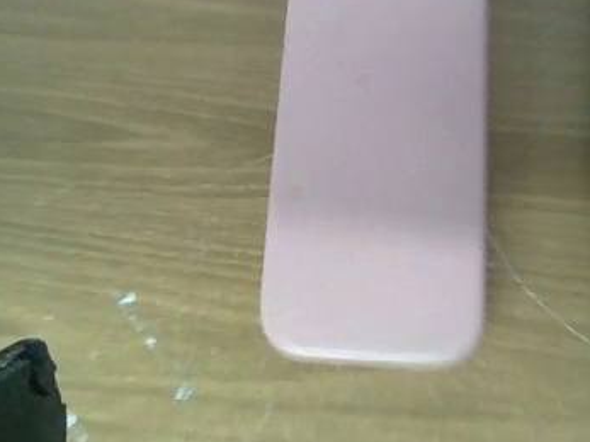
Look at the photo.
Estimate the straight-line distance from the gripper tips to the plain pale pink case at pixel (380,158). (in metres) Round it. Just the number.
0.12
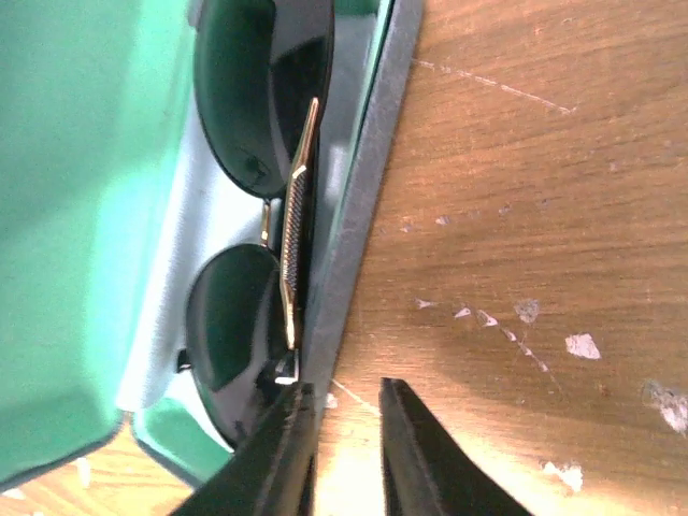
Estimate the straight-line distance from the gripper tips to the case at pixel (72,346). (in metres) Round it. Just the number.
0.09
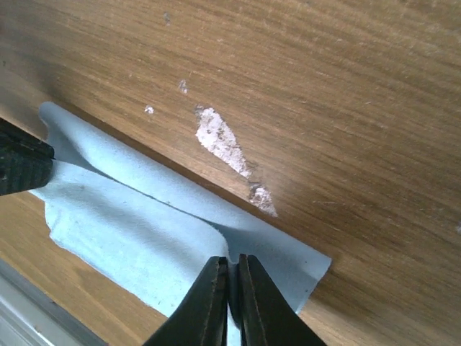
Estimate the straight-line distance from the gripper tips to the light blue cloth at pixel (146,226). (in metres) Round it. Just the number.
0.04
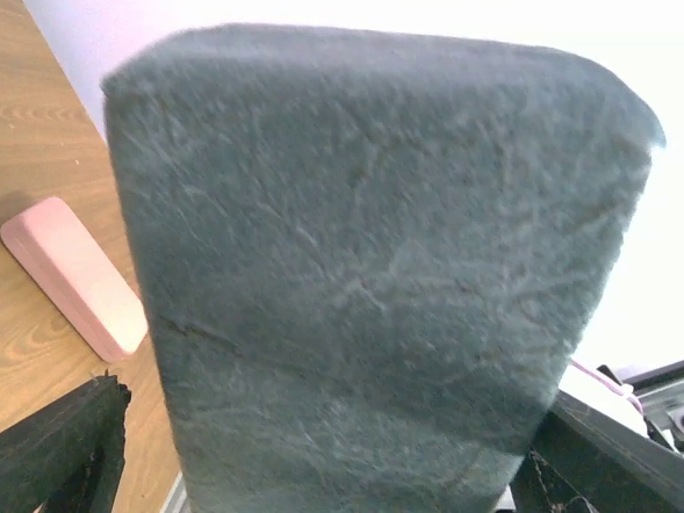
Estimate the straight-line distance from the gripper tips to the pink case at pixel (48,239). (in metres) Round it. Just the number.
0.38
